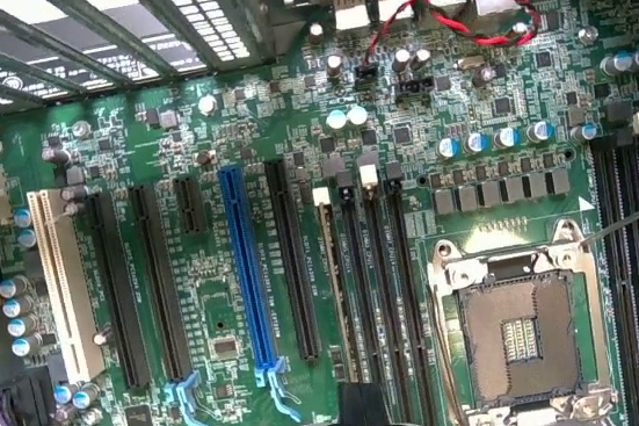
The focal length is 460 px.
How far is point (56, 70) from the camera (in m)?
0.171
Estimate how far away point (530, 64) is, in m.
0.202
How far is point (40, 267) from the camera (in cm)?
20.7
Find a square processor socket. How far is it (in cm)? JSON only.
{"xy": [516, 323], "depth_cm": 21.0}
